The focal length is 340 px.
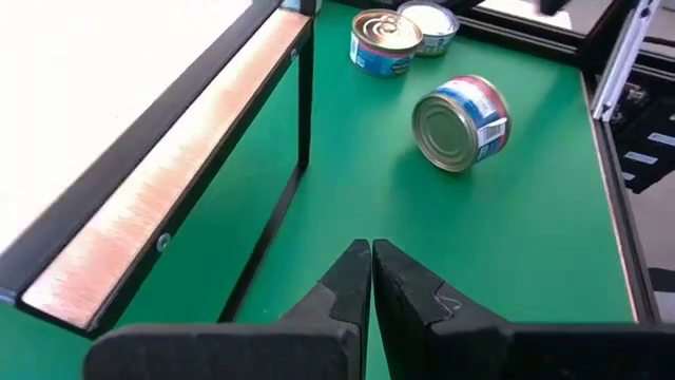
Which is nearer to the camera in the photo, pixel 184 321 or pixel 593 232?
pixel 184 321

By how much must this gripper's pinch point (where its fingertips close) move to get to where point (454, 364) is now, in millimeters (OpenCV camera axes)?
(6, 6, -61)

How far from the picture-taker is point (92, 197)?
0.09 metres

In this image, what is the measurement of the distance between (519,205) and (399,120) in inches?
5.91

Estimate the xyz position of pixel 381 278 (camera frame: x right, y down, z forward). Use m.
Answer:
(0.010, 0.022, 0.088)

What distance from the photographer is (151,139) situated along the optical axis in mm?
100

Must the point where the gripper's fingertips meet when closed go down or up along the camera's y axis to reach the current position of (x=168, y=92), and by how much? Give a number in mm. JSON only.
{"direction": "up", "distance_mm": 52}

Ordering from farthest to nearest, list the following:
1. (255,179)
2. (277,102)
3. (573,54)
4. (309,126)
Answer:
1. (573,54)
2. (277,102)
3. (255,179)
4. (309,126)

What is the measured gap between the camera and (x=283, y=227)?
28.8 centimetres

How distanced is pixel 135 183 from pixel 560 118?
0.46 m

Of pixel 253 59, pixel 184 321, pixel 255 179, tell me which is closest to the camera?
pixel 253 59

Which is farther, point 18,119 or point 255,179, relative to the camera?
point 255,179

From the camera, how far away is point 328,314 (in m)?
0.06

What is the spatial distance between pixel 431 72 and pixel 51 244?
436mm

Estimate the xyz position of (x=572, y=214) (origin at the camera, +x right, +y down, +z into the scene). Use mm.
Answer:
(227, 21, 332)

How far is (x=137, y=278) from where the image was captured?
0.11 m

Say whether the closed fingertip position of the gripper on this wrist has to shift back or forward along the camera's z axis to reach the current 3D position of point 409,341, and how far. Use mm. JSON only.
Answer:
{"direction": "back", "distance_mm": 41}

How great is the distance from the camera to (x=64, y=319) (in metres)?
0.09

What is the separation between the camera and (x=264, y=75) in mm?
172

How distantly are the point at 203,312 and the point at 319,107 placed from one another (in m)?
0.24

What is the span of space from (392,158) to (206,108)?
0.731ft

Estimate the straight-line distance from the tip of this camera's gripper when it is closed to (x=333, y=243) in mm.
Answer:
177

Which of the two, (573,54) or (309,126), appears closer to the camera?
(309,126)

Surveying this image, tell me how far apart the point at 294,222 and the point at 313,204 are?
2.5 cm

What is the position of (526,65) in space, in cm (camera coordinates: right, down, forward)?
(26.1, -17.8, 47.4)

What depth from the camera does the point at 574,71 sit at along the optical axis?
48.1cm

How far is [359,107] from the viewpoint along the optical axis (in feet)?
1.26
